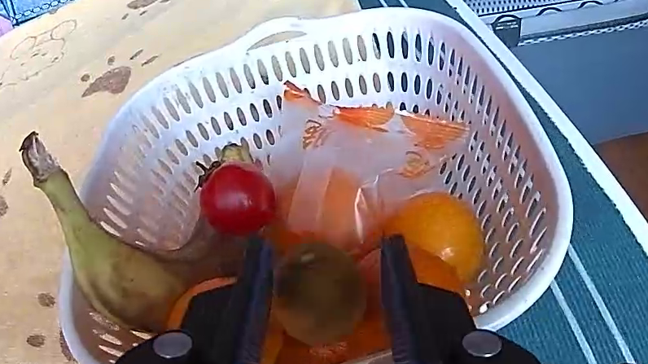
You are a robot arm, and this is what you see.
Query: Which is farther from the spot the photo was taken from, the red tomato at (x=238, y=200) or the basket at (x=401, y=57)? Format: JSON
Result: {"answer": "basket"}
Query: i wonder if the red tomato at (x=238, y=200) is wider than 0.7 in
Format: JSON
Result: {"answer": true}
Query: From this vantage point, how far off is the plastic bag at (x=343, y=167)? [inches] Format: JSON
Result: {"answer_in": 7}
